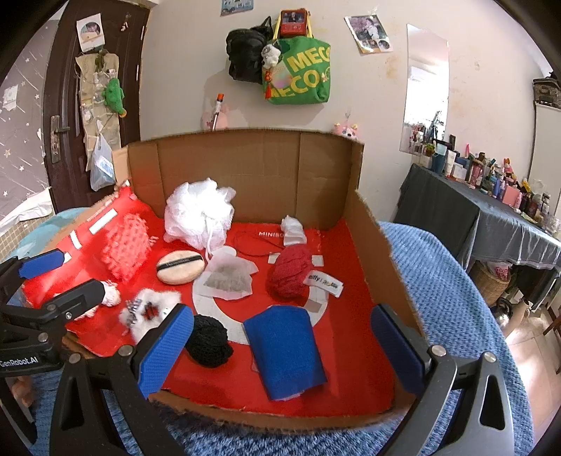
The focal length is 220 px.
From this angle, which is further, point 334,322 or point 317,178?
point 317,178

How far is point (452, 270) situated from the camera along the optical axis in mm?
234

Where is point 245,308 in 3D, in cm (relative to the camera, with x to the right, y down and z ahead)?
(-3.1, 5.8, 18.5)

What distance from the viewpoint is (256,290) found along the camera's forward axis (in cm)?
20.6

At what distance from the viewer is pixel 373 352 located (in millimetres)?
136

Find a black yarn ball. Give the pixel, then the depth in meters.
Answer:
(209, 340), 0.125 meters

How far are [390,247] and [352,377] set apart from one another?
9.8cm

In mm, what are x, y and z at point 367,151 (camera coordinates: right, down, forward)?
(482, -514, 1056)

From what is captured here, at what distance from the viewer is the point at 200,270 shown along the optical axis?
8.23 inches

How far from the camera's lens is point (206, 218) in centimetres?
24.3

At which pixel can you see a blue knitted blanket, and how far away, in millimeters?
(438,281), 220 millimeters

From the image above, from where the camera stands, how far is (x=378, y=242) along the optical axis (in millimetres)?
161

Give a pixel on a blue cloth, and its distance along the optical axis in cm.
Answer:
(286,351), 13.9 cm

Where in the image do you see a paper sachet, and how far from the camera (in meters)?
(228, 279), 0.202 meters

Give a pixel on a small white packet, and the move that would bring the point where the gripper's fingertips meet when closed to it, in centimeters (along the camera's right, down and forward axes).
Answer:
(293, 228), offset (1.4, -5.6, 14.2)

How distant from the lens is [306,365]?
0.421 feet

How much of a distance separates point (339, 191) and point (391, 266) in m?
0.166

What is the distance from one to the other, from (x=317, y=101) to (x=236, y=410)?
1149 mm

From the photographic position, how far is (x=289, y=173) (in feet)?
0.888

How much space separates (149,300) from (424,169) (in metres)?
1.215

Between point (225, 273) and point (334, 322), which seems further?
point (225, 273)

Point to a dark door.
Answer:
(67, 116)

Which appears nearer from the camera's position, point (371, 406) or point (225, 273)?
point (371, 406)
